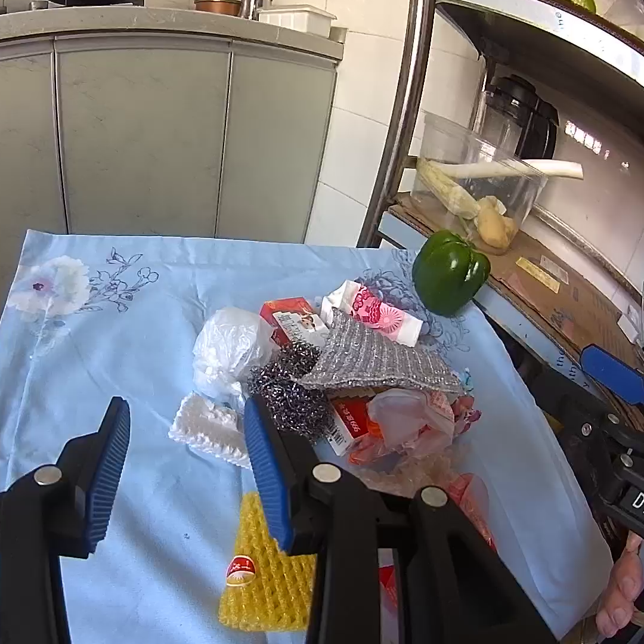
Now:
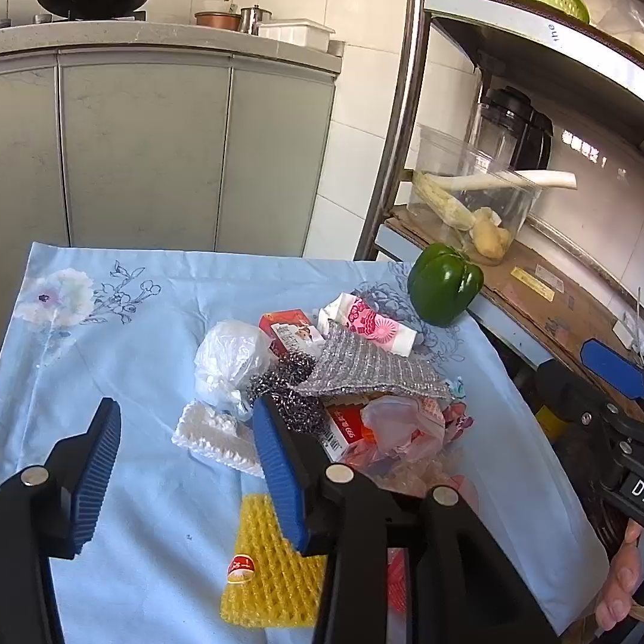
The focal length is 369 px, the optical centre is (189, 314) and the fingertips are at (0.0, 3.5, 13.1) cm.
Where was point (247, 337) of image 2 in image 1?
[248, 325]
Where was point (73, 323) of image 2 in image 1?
[67, 312]
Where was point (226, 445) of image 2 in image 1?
[225, 440]
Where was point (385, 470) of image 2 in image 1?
[391, 465]
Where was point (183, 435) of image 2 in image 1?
[180, 429]
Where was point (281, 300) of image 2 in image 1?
[282, 287]
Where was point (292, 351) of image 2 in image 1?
[295, 341]
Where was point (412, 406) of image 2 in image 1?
[420, 400]
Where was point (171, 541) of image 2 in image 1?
[167, 541]
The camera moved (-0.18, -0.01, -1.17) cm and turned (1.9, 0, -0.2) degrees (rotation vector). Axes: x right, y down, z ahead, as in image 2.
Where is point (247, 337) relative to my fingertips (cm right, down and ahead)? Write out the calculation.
Match in image 1: (248, 325)
Lens distortion: small
Corrected for the turn = (248, 325) rotated by (-1.9, 0, 0.2) degrees = (248, 337)
Disparity in x = 248 − 247 = 1 px, too small to triangulate
Depth ≈ 24.1 cm
Right of the camera = (x − centre x) × depth / focal length = (247 − 189) × 24.1 / 369 = 3.8 cm
Down from the camera = (y − centre y) × depth / focal length = (337 − 314) × 24.1 / 369 = 1.5 cm
From the fingertips = (right, down, depth) − fingertips = (3.8, 1.5, 24.1) − (0.0, 3.5, 13.1) = (3.8, -2.0, 11.0) cm
Between the fingers? no
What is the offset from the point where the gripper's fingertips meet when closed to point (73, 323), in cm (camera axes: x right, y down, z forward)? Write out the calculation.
Match in image 1: (67, 312)
Lens distortion: small
Corrected for the turn = (67, 312) rotated by (-1.9, 0, 0.2) degrees = (67, 324)
Disparity in x = 67 − 73 = -6 px, too small to triangulate
Depth ≈ 31.8 cm
Right of the camera ≈ -10.4 cm
Down from the camera ≈ 0.8 cm
From the fingertips = (right, down, depth) − fingertips = (-10.4, 0.8, 31.8) − (0.0, 3.5, 13.1) = (-10.4, -2.7, 18.7) cm
Between the fingers? no
